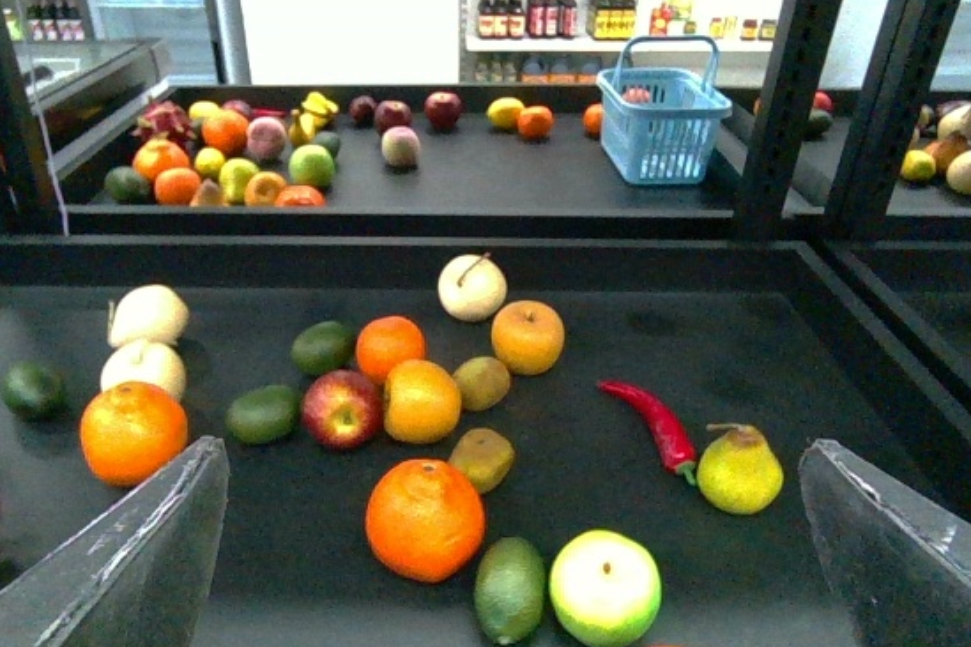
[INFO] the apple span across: 0.08 metres
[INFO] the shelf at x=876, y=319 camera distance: 0.83 metres
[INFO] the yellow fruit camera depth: 0.72 metres
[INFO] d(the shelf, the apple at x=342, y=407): 0.63 metres
